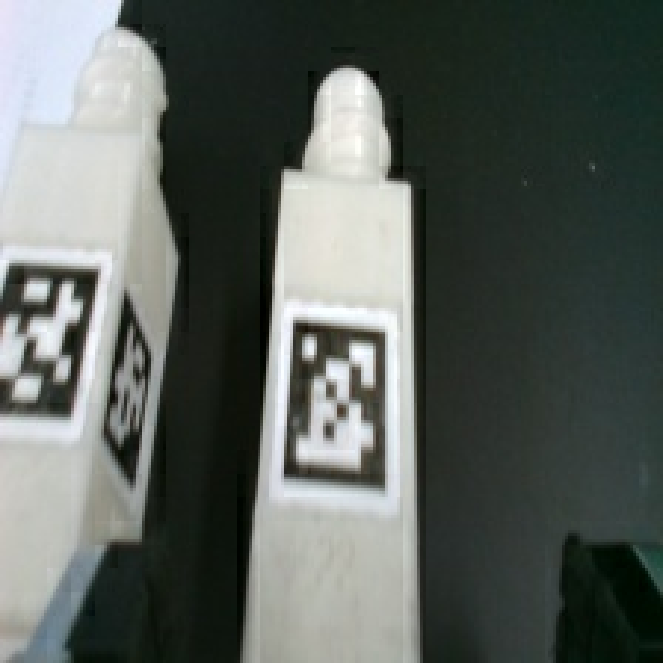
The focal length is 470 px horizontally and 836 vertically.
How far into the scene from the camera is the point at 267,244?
13.6 centimetres

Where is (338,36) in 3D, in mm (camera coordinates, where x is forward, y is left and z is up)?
(161, -1, 56)

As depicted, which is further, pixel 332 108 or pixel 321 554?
pixel 332 108

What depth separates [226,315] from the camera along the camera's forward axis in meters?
0.13

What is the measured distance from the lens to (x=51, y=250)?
0.10 m

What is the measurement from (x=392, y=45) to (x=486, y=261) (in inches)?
2.17

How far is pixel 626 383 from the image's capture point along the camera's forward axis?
12.8cm

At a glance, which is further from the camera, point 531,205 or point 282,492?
point 531,205

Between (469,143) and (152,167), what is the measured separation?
95mm

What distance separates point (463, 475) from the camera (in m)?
0.12

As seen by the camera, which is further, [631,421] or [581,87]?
[581,87]

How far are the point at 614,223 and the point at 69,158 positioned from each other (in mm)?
150

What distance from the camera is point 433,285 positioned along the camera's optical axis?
135 millimetres

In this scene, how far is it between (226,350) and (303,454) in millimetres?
46

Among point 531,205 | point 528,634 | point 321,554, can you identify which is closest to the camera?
point 321,554

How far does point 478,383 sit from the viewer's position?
127mm

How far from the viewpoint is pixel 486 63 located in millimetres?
161

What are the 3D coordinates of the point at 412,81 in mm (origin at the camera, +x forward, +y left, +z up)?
(157, -26, 46)

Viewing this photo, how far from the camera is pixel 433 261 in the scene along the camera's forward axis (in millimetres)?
137

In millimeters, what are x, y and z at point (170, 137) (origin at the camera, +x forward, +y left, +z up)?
(146, 52, 33)

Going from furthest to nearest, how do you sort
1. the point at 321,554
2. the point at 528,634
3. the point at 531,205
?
the point at 531,205 → the point at 528,634 → the point at 321,554

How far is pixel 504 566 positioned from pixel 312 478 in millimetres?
55

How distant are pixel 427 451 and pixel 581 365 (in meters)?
0.05
